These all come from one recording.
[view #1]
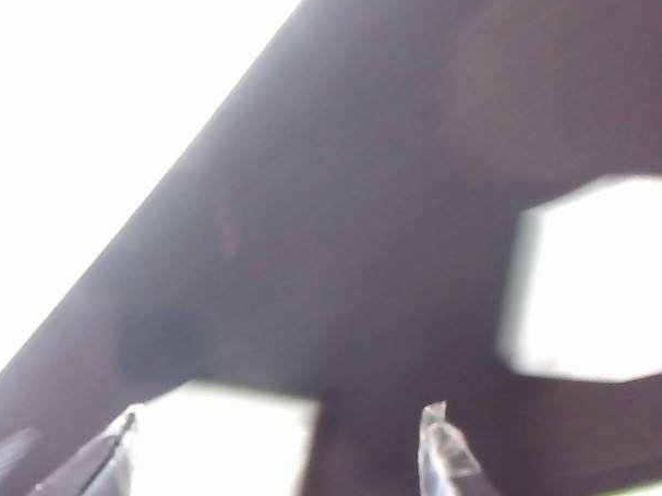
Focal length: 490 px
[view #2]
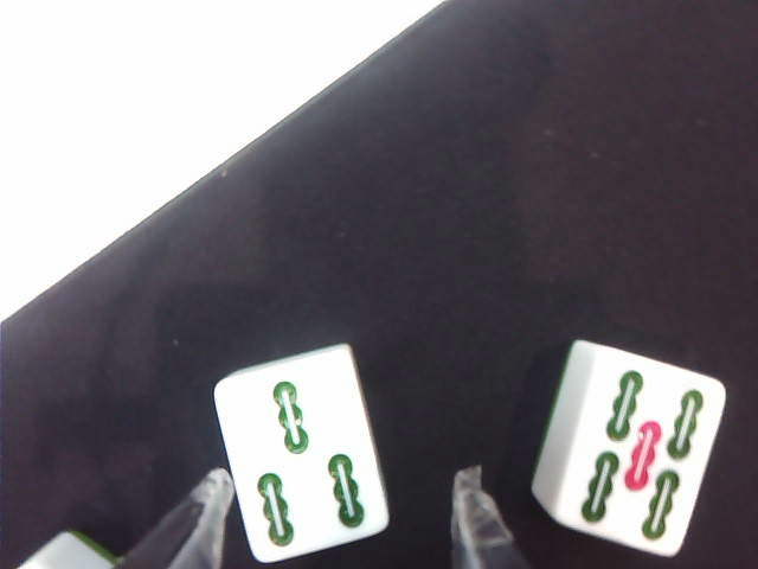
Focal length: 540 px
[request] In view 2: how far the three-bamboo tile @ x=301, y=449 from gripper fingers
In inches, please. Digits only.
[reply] 1.2
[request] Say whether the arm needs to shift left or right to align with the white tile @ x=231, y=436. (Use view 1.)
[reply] left
